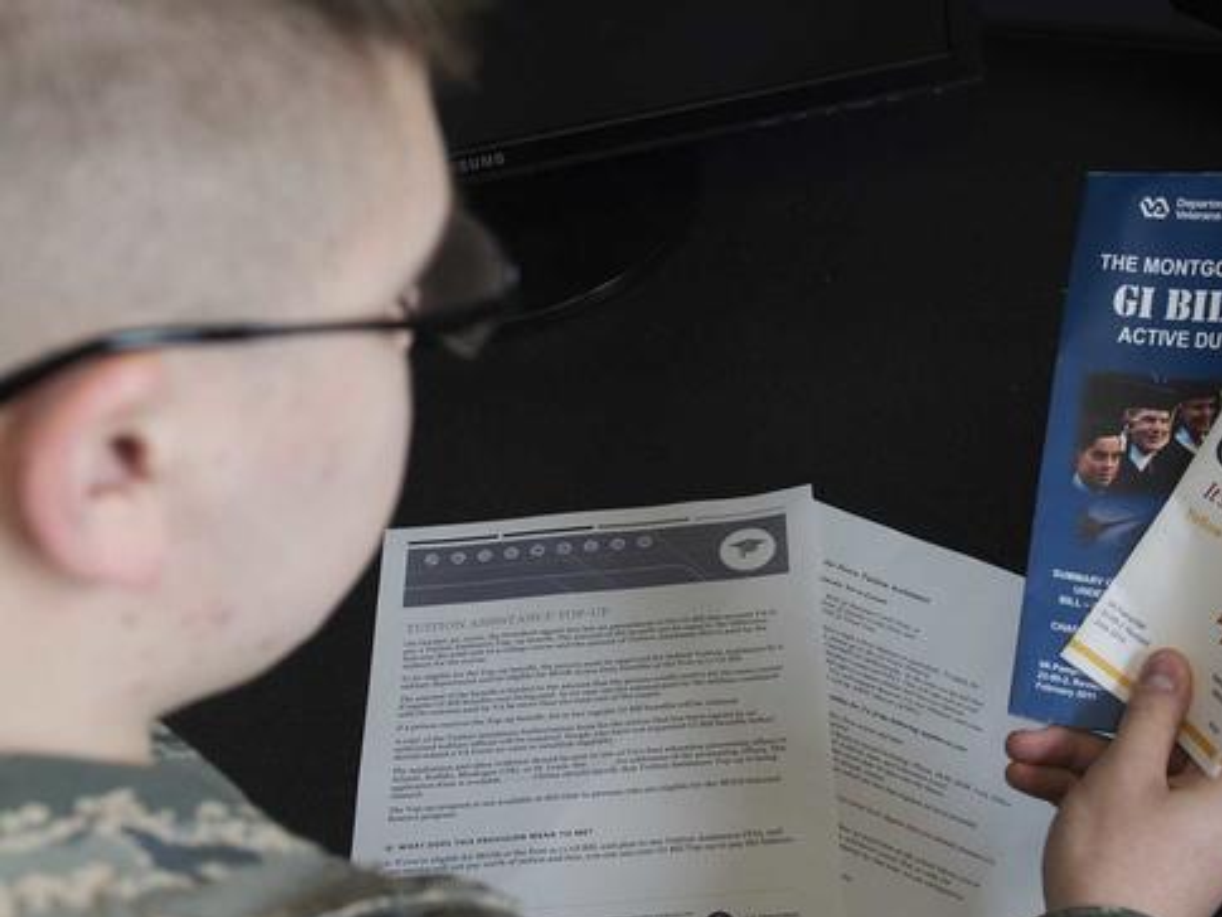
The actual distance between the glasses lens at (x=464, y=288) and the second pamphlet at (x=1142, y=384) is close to 10.9in.
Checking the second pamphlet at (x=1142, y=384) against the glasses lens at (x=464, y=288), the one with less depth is the glasses lens.
